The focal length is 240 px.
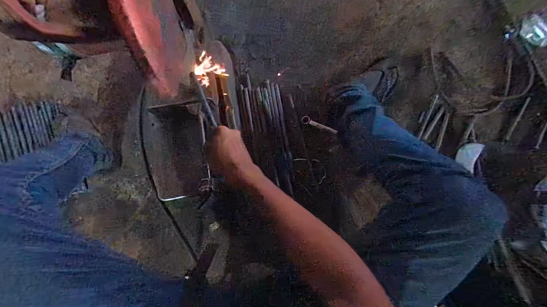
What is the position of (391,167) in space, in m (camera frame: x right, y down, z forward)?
(0.265, 0.031, 0.550)

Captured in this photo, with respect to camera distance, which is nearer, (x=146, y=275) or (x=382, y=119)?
(x=146, y=275)

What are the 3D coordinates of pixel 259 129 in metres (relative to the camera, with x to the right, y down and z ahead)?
(-0.044, -0.075, 0.766)

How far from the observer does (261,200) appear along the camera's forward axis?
1.298 ft

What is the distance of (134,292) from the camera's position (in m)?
0.366

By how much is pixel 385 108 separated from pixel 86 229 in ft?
2.970

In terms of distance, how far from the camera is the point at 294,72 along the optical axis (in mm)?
775

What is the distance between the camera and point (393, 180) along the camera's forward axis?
53.8cm

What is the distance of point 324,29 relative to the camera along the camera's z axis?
29.41 inches

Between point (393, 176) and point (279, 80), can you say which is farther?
point (279, 80)

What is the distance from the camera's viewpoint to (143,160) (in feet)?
2.565

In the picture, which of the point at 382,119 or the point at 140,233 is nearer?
the point at 382,119

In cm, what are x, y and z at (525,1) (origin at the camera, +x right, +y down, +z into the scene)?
(38.8, -23.5, 37.7)

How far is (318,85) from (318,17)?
20.7 centimetres

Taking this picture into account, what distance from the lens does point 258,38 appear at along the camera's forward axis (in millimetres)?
789

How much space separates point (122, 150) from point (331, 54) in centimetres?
72.0

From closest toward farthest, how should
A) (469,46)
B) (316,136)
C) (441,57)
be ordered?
(469,46) < (441,57) < (316,136)

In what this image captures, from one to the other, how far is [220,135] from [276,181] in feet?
1.161

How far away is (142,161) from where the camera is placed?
0.782m

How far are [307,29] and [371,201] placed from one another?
547 mm

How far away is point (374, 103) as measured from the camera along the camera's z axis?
638 millimetres

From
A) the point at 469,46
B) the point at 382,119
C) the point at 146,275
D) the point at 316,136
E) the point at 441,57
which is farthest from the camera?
the point at 316,136

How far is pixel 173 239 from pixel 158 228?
0.063 meters
